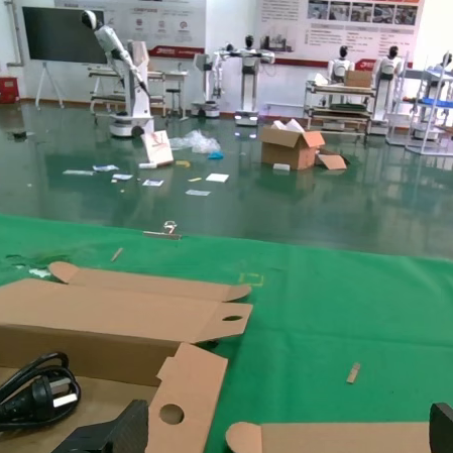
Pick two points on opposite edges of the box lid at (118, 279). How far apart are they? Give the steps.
True size ≈ 29.9 cm
Edges: (49, 271), (245, 296)
Apparent size = √((245 - 49)² + (296 - 271)²) = 198 px
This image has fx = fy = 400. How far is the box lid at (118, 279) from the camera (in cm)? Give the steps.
Depth = focal length × true size / apparent size = 400 × 29.9 / 198 = 60.4 cm
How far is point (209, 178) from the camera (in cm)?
367.3
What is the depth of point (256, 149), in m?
4.717
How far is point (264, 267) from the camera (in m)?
0.671
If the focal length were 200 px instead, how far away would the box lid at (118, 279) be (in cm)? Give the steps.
Depth = focal length × true size / apparent size = 200 × 29.9 / 198 = 30.2 cm
